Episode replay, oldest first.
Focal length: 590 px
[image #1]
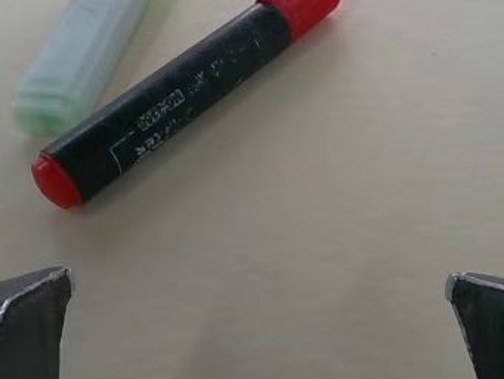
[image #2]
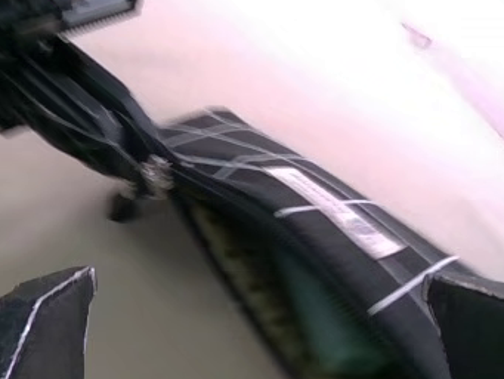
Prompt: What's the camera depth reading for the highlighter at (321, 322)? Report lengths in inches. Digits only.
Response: 8.2

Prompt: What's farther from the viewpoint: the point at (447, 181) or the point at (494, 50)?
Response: point at (494, 50)

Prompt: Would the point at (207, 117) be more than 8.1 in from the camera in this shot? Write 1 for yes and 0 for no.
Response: 1

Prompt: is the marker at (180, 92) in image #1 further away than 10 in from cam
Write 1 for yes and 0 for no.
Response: 0

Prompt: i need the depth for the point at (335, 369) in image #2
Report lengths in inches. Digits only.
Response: 8.1

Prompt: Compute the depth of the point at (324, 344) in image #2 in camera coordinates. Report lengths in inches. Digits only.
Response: 8.2

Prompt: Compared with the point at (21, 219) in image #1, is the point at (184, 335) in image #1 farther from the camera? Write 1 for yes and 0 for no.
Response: 0

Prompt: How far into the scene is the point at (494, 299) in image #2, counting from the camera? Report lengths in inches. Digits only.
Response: 3.3

